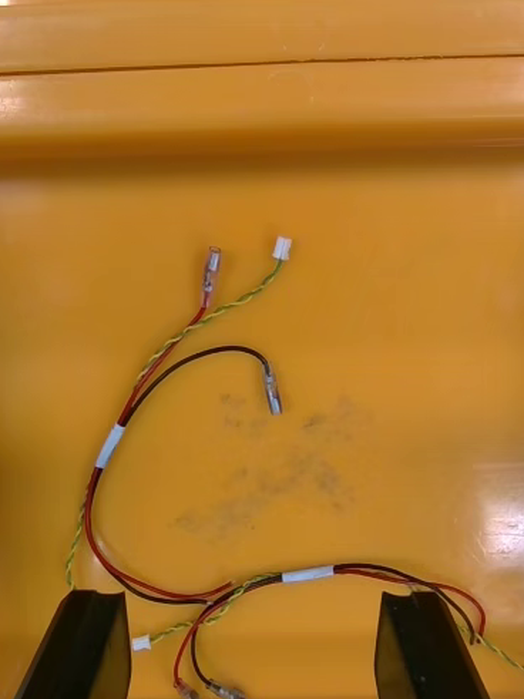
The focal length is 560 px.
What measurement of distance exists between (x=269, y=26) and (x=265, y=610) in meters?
0.244

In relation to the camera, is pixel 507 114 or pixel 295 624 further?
pixel 295 624

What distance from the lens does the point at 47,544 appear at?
258 mm

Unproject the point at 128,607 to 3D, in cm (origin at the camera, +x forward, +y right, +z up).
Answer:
(26.9, -6.4, -12.3)

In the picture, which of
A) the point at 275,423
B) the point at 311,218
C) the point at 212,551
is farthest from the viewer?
the point at 212,551

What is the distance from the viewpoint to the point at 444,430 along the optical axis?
241 mm

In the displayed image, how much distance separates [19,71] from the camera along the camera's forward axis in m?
0.139

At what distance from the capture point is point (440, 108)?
0.142 meters

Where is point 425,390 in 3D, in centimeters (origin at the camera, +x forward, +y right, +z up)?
(23.5, 6.8, -1.7)

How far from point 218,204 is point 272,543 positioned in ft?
0.498

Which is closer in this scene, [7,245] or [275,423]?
[7,245]

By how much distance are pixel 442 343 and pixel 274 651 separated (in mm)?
172

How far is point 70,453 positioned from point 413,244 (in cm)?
16.7

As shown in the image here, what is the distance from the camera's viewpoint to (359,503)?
0.251 m

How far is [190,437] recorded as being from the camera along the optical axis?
0.241 meters

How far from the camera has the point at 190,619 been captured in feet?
0.888

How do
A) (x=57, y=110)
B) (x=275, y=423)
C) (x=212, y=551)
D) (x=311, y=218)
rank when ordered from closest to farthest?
(x=57, y=110), (x=311, y=218), (x=275, y=423), (x=212, y=551)

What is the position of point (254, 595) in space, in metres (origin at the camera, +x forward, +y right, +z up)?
(0.267, -0.004, -0.116)

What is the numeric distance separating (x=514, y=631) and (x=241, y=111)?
0.888ft

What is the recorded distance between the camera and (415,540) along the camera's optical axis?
0.258 meters

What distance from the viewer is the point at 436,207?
0.212 meters

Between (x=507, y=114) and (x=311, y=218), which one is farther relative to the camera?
(x=311, y=218)

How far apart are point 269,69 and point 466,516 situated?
206 mm
